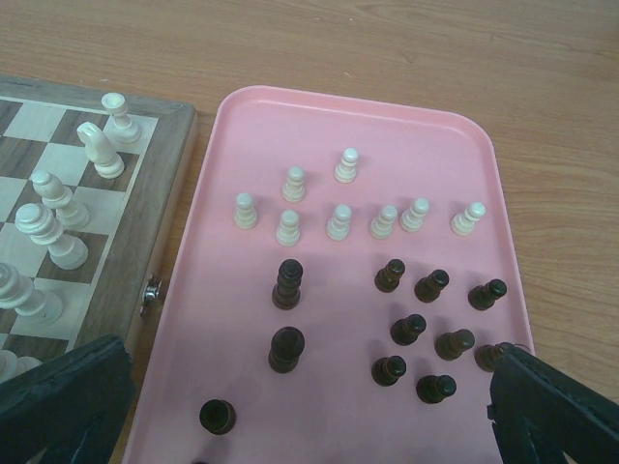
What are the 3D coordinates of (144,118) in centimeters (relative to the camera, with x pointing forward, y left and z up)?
(26.5, 11.7, 8.0)

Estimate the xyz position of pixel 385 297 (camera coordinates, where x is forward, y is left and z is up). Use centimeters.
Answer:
(24.4, -4.9, -4.3)

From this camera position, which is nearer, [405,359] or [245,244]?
[405,359]

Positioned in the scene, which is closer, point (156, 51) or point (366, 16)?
point (156, 51)

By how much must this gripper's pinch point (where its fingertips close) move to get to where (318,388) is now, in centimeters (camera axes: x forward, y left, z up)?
(11.8, -0.4, -5.5)

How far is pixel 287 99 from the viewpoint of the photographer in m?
0.312

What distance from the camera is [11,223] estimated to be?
0.712ft

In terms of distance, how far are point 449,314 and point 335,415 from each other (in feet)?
0.316

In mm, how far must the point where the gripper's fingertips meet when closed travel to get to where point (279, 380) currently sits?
129

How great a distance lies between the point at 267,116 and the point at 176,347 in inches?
7.42

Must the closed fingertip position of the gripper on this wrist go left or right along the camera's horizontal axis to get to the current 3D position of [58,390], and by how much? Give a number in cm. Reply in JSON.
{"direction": "left", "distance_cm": 4.7}

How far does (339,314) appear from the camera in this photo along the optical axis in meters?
0.235

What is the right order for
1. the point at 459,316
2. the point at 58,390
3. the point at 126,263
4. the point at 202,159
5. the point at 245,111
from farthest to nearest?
the point at 245,111 → the point at 202,159 → the point at 459,316 → the point at 126,263 → the point at 58,390

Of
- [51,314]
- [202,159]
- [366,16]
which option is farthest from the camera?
[366,16]

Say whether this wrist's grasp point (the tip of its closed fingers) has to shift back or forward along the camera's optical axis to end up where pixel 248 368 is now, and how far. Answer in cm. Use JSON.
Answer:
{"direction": "forward", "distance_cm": 11.9}

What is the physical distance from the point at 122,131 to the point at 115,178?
0.032m

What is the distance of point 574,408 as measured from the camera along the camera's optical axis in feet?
0.209

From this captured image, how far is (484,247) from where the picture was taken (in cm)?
27.1

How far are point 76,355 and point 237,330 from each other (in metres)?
0.148

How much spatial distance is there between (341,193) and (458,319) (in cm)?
11.7

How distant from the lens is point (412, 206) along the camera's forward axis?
0.254 metres

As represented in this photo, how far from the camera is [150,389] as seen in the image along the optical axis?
198mm

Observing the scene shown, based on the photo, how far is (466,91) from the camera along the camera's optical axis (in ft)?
1.163

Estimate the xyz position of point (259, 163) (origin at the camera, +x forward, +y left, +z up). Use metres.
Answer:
(0.284, 0.038, 0.051)

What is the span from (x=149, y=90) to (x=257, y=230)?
162 mm

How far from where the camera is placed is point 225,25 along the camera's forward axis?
363 millimetres
